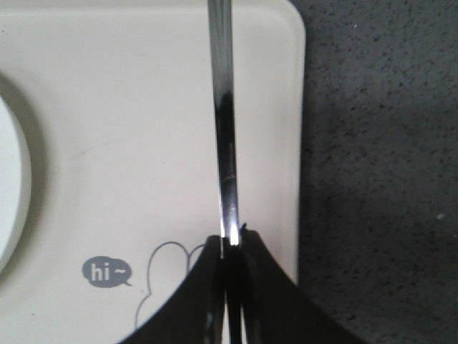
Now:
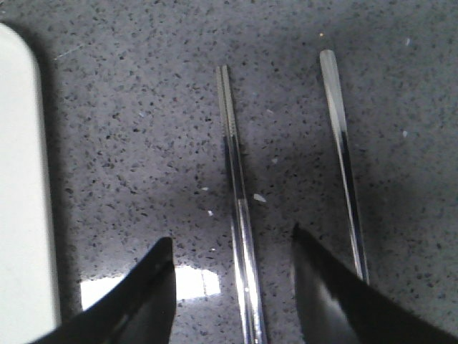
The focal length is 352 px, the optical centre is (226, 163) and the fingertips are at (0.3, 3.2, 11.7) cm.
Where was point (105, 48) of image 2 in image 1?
[361, 30]
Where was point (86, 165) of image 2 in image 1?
[329, 130]
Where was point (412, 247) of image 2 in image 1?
out of view
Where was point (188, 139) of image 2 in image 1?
[436, 122]
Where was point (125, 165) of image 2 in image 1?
[367, 137]
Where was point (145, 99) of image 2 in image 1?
[395, 79]
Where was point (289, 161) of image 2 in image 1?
out of view
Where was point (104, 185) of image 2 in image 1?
[344, 152]
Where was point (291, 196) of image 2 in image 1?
out of view
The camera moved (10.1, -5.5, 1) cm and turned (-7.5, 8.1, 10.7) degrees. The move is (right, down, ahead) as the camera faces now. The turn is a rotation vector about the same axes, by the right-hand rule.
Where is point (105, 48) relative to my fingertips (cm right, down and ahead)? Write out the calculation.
In image 1: (361, 30)
Lens distortion: small
Without the rotation = (361, 30) rotated by (7.5, -8.1, -10.7) degrees = (282, -38)
Parallax in x = 282 - 105 = 177 px
Pixels from centre = 282 - 226 = 56 px
Depth = (focal length × move right - pixels from centre × move ahead) / parallax = (352 × 10.1 - 56 × 1) / 177 = (3555.2 - 56) / 177 = 3499.2 / 177 = 19.8 cm
Right of the camera = (x - centre x) × depth / focal length = (105 - 226) × 19.8 / 352 = -6.8 cm
Down from the camera = (y - centre y) × depth / focal length = (48 - 163) × 19.8 / 352 = -6.5 cm
Offset = (right, down, depth) - fingertips = (-6.8, -6.5, 19.8) - (0.3, 3.2, 11.7) = (-7.1, -9.7, 8.1) cm
Is that point where the fingertips would close? no
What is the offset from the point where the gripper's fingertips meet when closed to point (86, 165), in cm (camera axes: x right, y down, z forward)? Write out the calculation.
In image 1: (329, 130)
Lens distortion: small
Without the rotation = (329, 130) rotated by (7.5, -8.1, -10.7) degrees = (267, 71)
Parallax in x = 267 - 86 = 181 px
Pixels from centre = 267 - 226 = 41 px
Depth = (focal length × move right - pixels from centre × move ahead) / parallax = (352 × 10.1 - 41 × 1) / 181 = (3555.2 - 41) / 181 = 3514.2 / 181 = 19.4 cm
Right of the camera = (x - centre x) × depth / focal length = (86 - 226) × 19.4 / 352 = -7.7 cm
Down from the camera = (y - centre y) × depth / focal length = (165 - 163) × 19.4 / 352 = 0.1 cm
Offset = (right, down, depth) - fingertips = (-7.7, 0.1, 19.4) - (0.3, 3.2, 11.7) = (-8.0, -3.1, 7.7) cm
Is that point where the fingertips would close? no
